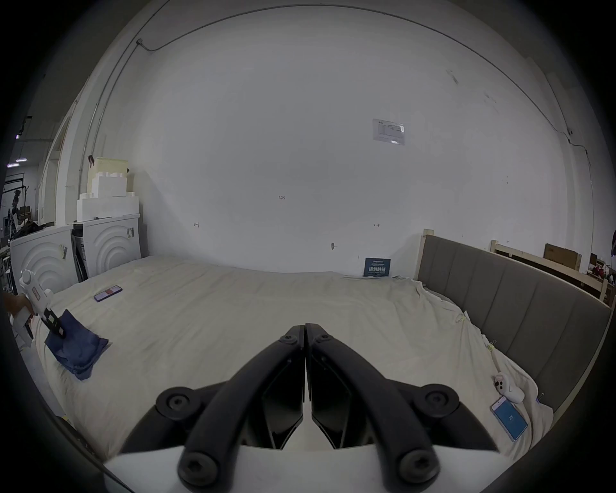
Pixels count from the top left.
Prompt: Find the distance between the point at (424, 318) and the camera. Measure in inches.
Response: 22.9 in.

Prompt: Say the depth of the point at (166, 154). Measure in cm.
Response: 106.8 cm.

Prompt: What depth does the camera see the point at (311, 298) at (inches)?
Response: 30.9 in.

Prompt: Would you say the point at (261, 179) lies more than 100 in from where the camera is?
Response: No.

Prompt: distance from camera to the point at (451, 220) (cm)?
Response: 105.2 cm.

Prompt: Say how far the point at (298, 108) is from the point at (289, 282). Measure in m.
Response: 1.099 m.

